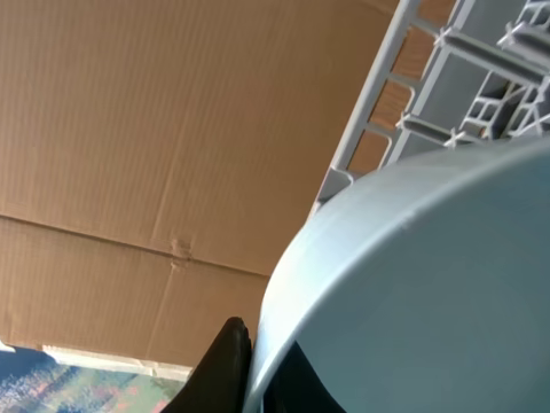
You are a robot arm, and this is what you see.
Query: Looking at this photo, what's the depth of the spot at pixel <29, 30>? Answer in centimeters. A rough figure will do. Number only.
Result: 38
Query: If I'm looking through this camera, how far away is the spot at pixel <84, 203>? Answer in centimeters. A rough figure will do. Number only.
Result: 46
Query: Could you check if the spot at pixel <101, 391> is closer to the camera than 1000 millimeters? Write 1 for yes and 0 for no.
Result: 1
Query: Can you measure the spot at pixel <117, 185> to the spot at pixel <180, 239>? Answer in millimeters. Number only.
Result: 112
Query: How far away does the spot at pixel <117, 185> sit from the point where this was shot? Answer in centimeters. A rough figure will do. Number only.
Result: 46
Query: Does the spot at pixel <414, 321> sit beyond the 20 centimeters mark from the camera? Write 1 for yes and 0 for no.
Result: 0
